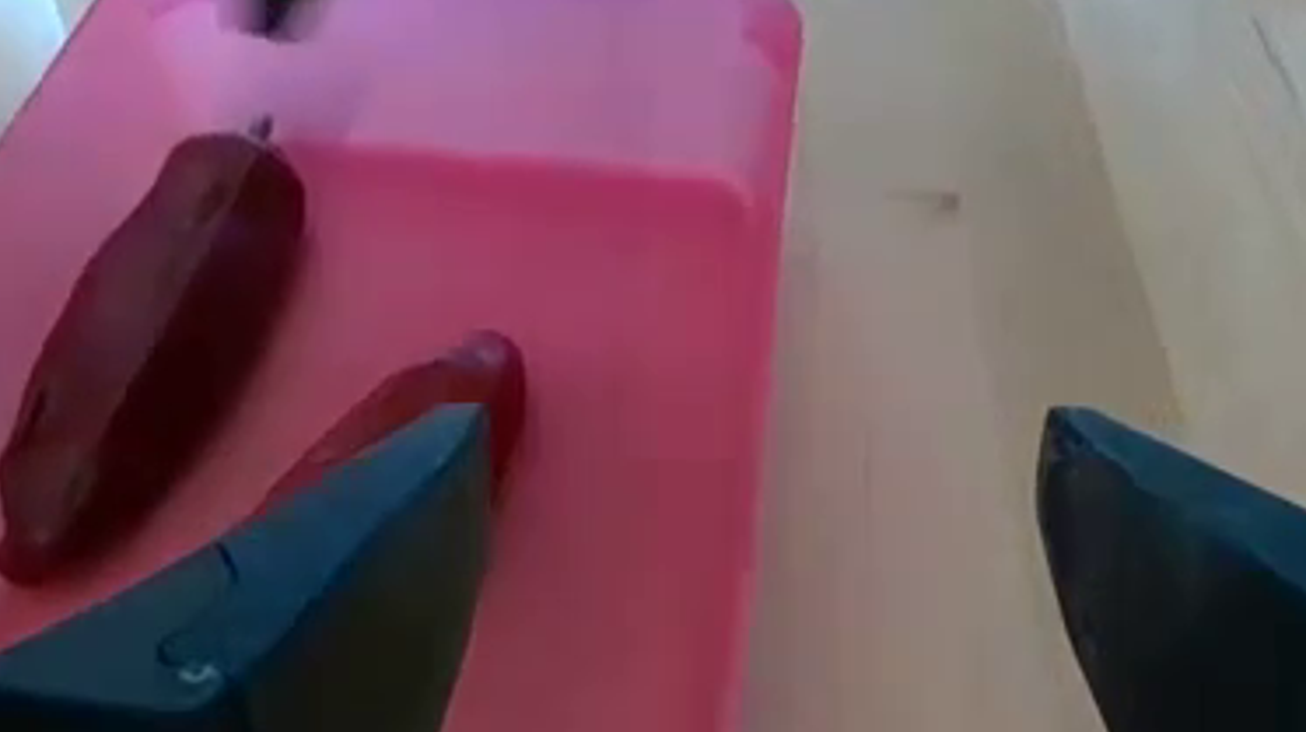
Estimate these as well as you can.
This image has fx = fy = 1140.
Q1. If this photo were placed immediately to the right of another photo, would the red chili pepper seen at x=162, y=323 be closer to the join than to this photo's outer edge?
A1. yes

Q2. To tow the red chili pepper seen at x=162, y=323 toward the nearer side edge of the picture, do you pull it left?
A2. yes

